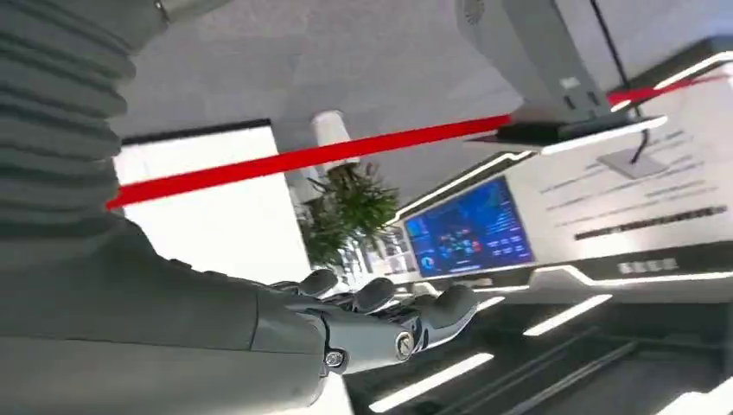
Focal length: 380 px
Tell me the distance between the camera and the point at (423,92).

10.0ft.

Seen from the camera, which is farther off, the point at (479,23) or the point at (575,133)?

The point at (479,23).

How far does the camera sit from the point at (708,126)?

13.4ft.

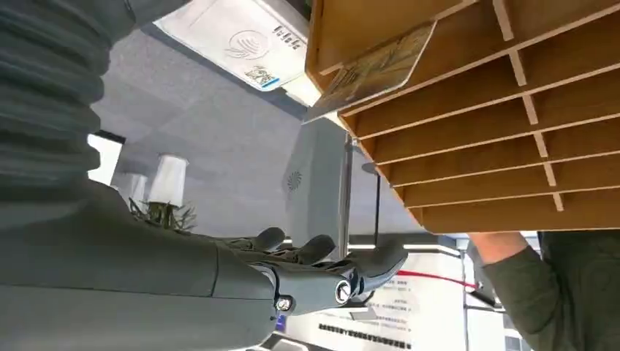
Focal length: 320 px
Tell me the distance between the camera and the point at (292,208).

4.7ft.

Seen from the camera, which is farther off, the point at (248,121) or the point at (488,325)?

The point at (488,325).

How far does the camera sit from the point at (196,60)?

5.0ft.

